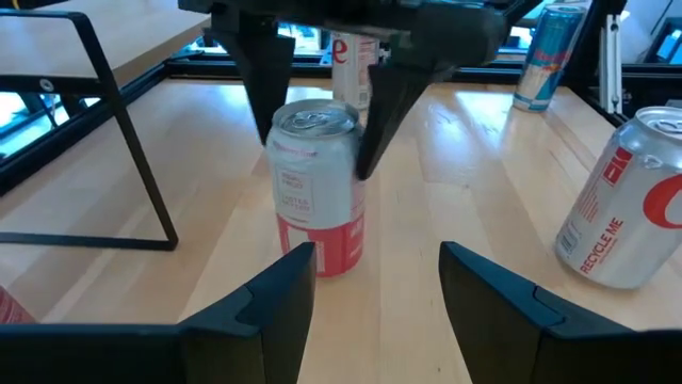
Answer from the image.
Question: Does a 10 centimeters opening suffice to grasp the red-and-white can across its width? (yes/no)
Answer: yes

Question: Tell me the distance from the viewpoint to the red-and-white can.
Answer: 20.1 centimeters

Question: Length of the red-and-white can?
Answer: 12.3 centimeters

